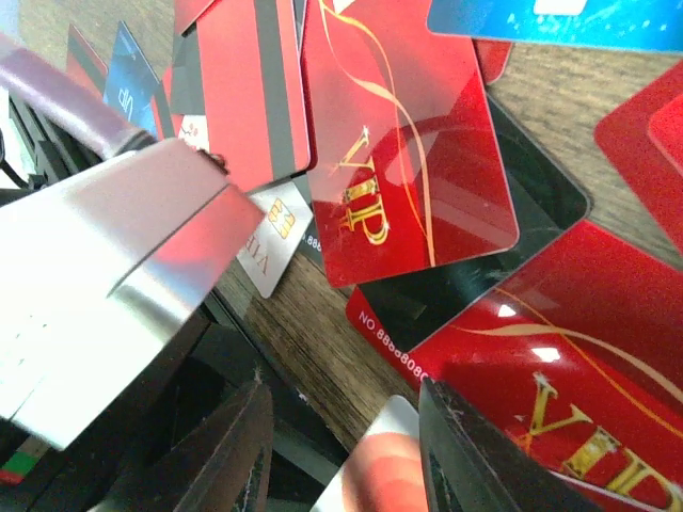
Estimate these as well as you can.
- point (498, 75) depth: 8.1 centimeters
- far object point (617, 460) vs point (379, 356): Point (379, 356)
- distance camera to point (628, 30): 6.5 centimeters
- 3D dist point (498, 75) to point (628, 30): 2.2 centimeters
